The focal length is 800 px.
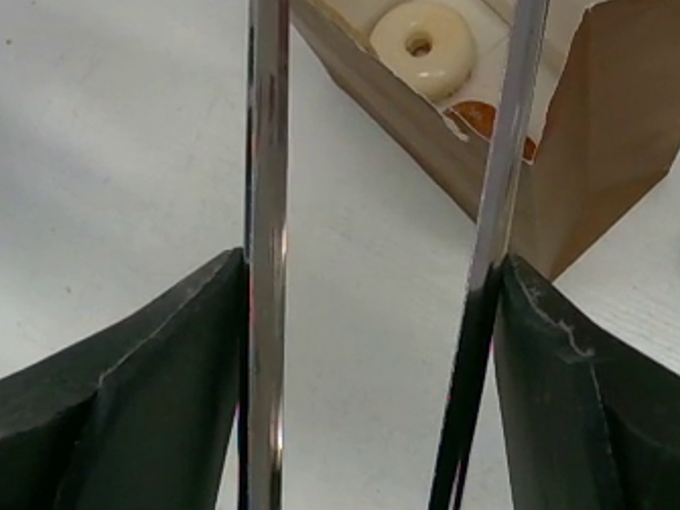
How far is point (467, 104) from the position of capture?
1.555 ft

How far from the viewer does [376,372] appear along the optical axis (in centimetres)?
51.1

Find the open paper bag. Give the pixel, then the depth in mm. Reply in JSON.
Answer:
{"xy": [648, 98], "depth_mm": 311}

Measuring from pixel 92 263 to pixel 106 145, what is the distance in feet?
0.287

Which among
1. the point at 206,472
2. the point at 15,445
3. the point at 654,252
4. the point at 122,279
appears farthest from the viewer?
the point at 122,279

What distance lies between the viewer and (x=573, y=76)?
0.803 ft

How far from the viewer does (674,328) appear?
1.520ft

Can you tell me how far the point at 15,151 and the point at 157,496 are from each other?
1.884ft

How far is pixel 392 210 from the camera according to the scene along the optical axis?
1.723 ft

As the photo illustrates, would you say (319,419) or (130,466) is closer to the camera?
(130,466)

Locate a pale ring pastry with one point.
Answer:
(425, 47)

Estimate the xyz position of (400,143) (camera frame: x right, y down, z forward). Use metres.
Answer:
(0.040, -0.073, 0.516)

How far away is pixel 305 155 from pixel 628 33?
0.320m

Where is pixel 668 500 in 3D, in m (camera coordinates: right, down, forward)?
(0.022, 0.016, 0.053)

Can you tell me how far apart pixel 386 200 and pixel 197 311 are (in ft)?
1.368

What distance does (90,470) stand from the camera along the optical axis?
3.11 inches

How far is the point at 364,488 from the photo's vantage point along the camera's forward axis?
0.501 metres

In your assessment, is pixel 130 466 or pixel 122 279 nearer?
pixel 130 466

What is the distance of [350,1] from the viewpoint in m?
0.493
